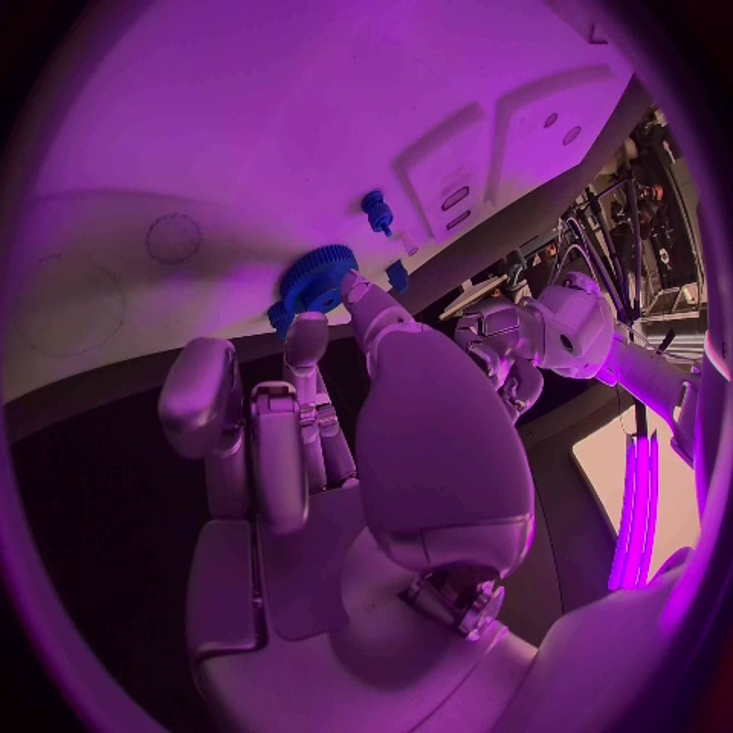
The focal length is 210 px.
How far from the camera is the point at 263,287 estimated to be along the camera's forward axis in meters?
0.123

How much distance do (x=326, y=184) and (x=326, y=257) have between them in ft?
0.142

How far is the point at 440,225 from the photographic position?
147 millimetres

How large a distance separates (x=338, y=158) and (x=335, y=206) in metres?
0.026

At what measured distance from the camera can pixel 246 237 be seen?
0.264 feet

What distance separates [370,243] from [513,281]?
1427 millimetres

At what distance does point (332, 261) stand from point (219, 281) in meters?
0.067

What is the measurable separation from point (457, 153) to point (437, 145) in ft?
0.051

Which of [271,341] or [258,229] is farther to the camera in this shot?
[271,341]

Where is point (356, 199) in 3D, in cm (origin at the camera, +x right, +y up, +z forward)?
(-0.2, 7.1, 9.6)

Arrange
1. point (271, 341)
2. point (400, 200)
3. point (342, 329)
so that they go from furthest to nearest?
point (342, 329) > point (271, 341) > point (400, 200)

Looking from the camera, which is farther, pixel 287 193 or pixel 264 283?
pixel 264 283

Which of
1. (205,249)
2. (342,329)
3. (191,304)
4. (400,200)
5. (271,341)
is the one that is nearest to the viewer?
(205,249)

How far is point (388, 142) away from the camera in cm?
7.0

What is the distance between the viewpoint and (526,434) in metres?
2.270

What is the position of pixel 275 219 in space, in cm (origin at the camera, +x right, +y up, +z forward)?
(-3.9, 5.4, 8.1)

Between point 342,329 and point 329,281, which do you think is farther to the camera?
point 342,329

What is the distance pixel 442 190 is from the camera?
0.105 meters

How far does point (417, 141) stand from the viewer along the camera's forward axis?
0.073 metres

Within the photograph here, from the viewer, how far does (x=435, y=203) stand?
4.62 inches

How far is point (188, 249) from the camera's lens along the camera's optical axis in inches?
2.51

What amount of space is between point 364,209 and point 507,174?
0.406 ft

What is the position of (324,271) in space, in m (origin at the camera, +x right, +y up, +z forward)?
(-0.023, 0.048, 0.125)
